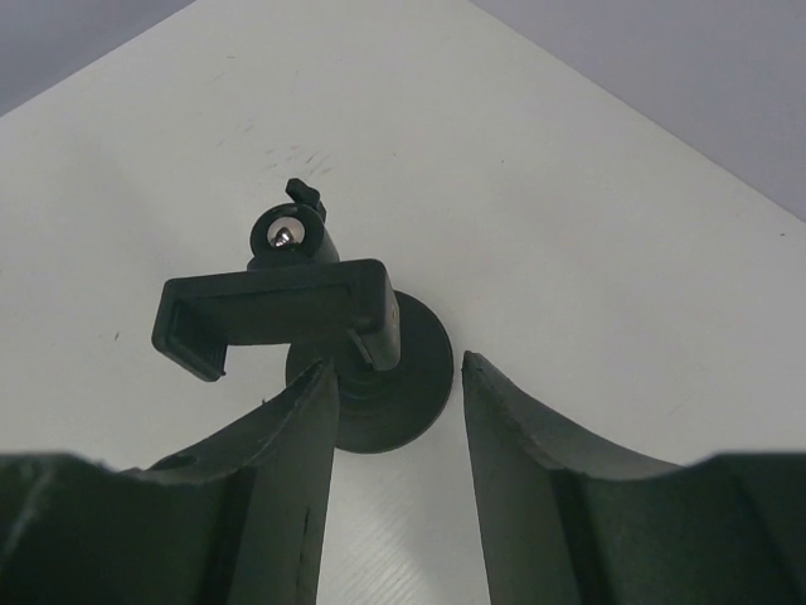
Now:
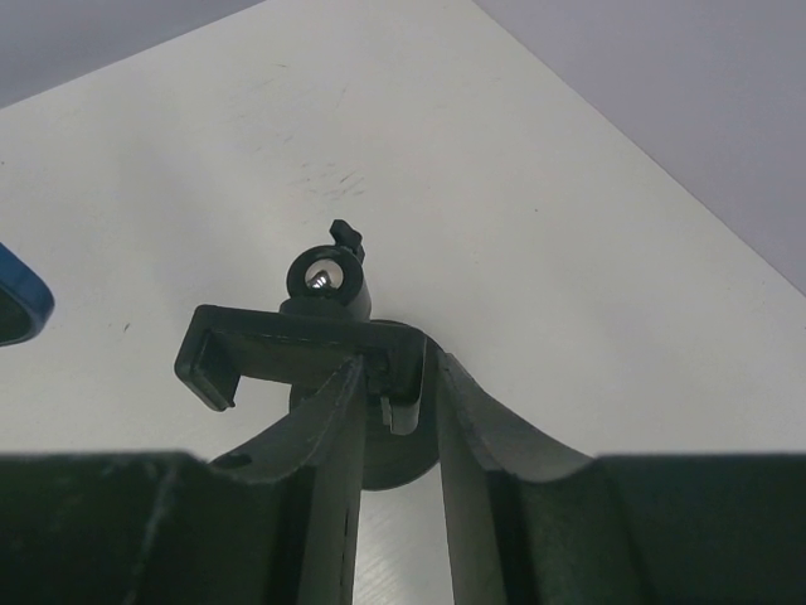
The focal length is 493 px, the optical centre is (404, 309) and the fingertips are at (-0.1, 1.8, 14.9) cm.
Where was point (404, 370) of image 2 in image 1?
[368, 300]
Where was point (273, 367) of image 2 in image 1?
[250, 327]
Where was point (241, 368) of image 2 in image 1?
[223, 336]
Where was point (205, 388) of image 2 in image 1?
[188, 358]
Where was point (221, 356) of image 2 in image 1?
[196, 324]
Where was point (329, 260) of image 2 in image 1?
[289, 217]
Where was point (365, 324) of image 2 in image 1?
[327, 265]
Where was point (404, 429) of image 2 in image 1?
[386, 361]
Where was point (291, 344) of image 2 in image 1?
[257, 296]
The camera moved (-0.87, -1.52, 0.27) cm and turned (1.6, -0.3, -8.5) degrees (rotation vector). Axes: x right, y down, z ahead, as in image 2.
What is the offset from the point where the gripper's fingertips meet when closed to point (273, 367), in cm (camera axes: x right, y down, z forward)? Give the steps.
Match in image 1: (250, 327)
Lens distortion: small
With the camera's turn undone = (250, 327) rotated by (-1.6, 0.3, 8.5) degrees = (251, 318)
Shift in y = 318 - 367 = -49 px
Pixels from centre = 318 - 309 = 9 px
Depth = (focal length × move down - pixels from centre × move ahead) / shift = (493 × (-1.52) - 9 × 0.27) / (-49) = (-749.36 - 2.43) / (-49) = -751.79 / (-49) = 15.3 cm
Right of the camera = (x - centre x) × depth / focal length = (273 - 404) × 15.3 / 493 = -4.1 cm
Down from the camera = (y - centre y) × depth / focal length = (367 - 309) × 15.3 / 493 = 1.8 cm
From the fingertips = (right, down, depth) - fingertips = (-4.1, 1.8, 15.3) - (-0.1, 1.8, 14.9) = (-4.0, 0.0, 0.4) cm
Between the fingers? maybe
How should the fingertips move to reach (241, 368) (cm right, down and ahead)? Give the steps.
Match in image 1: (223, 336)
Lens distortion: small
With the camera's turn undone = (223, 336) rotated by (-1.6, 0.3, 8.5) degrees = (223, 323)
Shift in y = 323 - 368 = -45 px
Pixels from centre = 323 - 309 = 14 px
Depth = (focal length × move down - pixels from centre × move ahead) / shift = (493 × (-1.52) - 14 × 0.27) / (-45) = (-749.36 - 3.78) / (-45) = -753.14 / (-45) = 16.7 cm
Right of the camera = (x - centre x) × depth / focal length = (241 - 404) × 16.7 / 493 = -5.5 cm
Down from the camera = (y - centre y) × depth / focal length = (368 - 309) × 16.7 / 493 = 2.0 cm
From the fingertips = (right, down, depth) - fingertips = (-5.5, 2.0, 16.7) - (-0.1, 1.8, 14.9) = (-5.4, 0.2, 1.8) cm
Between the fingers? no
